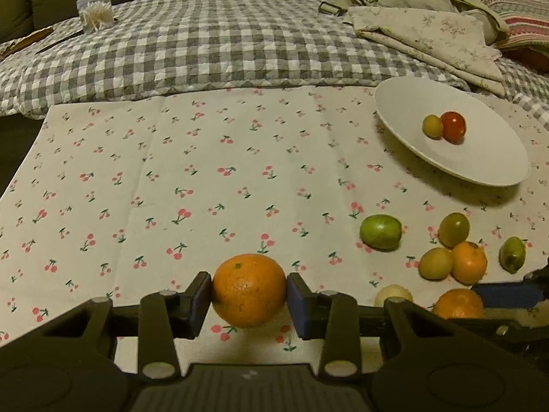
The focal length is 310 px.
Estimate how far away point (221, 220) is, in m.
0.256
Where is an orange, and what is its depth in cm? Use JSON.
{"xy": [249, 282], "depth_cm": 14.4}
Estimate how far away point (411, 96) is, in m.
0.346
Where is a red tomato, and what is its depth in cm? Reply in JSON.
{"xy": [452, 121], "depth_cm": 30.3}
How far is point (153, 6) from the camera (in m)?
0.603
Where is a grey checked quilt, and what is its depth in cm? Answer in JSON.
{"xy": [171, 44], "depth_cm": 38.7}
